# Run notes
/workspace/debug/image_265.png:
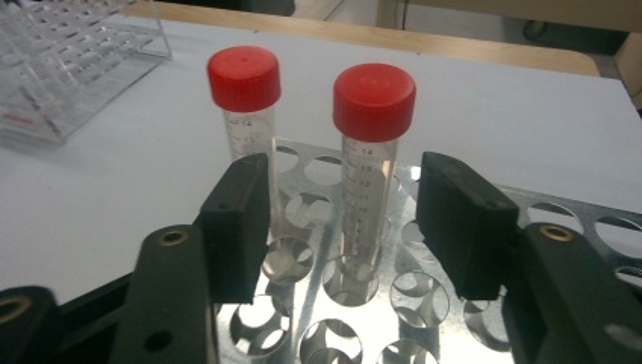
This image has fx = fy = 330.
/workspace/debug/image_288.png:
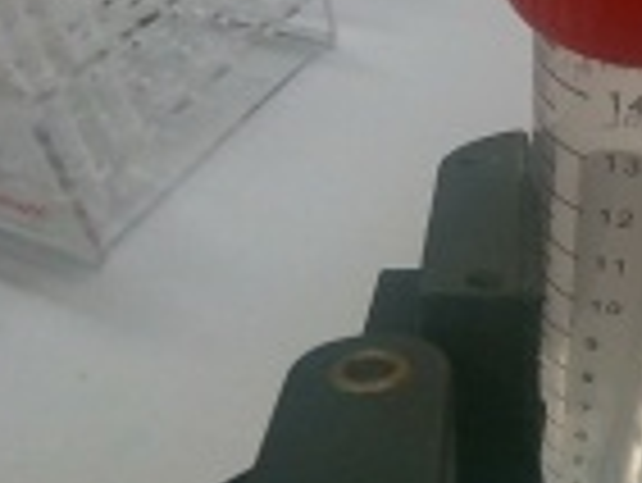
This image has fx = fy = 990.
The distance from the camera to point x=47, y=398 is 0.334 m.
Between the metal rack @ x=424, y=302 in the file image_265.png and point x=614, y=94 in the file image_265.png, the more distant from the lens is point x=614, y=94 in the file image_265.png.
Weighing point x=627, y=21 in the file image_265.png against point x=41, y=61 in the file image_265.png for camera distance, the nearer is point x=41, y=61 in the file image_265.png.
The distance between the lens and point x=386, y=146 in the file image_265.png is 0.088 m.
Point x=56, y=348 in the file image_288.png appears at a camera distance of 0.349 m.
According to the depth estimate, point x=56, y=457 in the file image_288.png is 0.315 m from the camera.
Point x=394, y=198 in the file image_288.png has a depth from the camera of 0.372 m.
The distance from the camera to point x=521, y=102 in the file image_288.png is 0.401 m.
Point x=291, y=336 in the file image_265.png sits 0.101 m from the camera.
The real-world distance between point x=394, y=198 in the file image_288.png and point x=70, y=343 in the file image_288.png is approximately 0.120 m.
